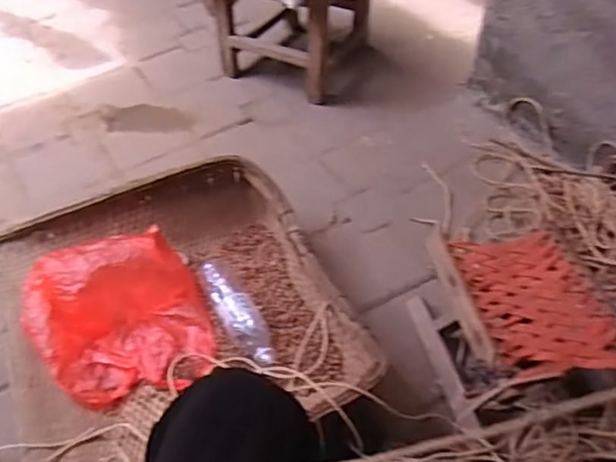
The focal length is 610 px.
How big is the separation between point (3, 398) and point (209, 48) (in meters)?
1.149

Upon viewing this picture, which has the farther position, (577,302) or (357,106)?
(357,106)

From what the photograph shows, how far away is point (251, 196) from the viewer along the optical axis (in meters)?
1.215

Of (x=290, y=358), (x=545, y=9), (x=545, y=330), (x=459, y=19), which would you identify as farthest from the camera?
(x=459, y=19)

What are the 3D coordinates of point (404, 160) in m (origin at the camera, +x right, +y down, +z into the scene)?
(0.213, -0.157, 1.386)

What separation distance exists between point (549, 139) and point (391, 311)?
1.999 ft

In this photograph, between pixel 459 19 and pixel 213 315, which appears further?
pixel 459 19

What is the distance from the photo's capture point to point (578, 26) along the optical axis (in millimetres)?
1249

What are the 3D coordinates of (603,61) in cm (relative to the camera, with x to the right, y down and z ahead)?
(56.8, -32.7, 124.2)

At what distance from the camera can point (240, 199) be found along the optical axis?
1.213 meters

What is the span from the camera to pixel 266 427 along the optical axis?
0.429 m

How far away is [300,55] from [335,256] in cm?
65.5

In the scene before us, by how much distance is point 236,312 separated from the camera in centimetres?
102.1

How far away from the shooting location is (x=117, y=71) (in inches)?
66.08

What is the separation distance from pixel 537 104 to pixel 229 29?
77.0 centimetres

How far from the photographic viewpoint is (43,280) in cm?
101.1

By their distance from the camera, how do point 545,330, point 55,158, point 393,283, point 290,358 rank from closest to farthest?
point 545,330 < point 290,358 < point 393,283 < point 55,158

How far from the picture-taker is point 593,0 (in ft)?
3.955

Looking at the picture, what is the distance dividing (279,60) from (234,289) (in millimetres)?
804

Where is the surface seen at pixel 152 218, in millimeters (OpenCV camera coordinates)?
(-306, -24, 1173)

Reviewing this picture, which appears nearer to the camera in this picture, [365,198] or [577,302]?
[577,302]

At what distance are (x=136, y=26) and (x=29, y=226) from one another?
3.240ft

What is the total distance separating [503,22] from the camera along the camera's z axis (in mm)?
1397
